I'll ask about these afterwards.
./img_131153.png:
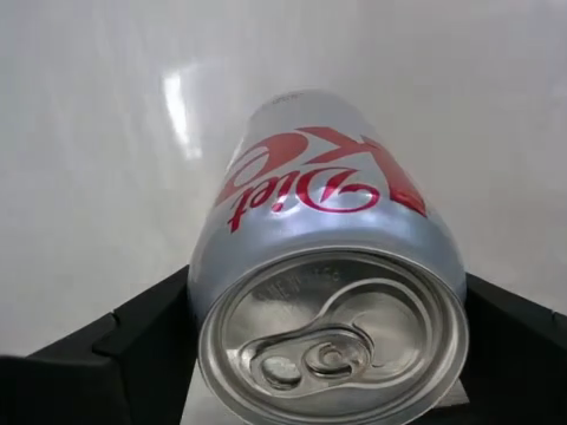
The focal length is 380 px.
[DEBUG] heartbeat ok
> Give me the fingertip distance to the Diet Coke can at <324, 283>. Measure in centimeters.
2.9 centimetres
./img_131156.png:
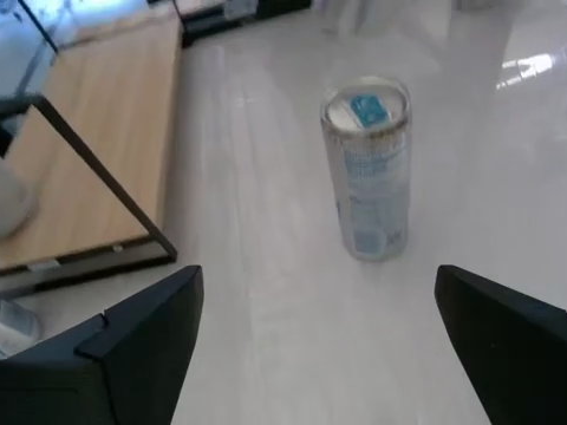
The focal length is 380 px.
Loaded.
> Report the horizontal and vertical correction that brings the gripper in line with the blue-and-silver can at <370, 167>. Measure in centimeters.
3.9 centimetres right / 0.6 centimetres up
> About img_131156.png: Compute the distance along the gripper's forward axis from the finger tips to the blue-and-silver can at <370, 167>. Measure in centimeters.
12.2 centimetres
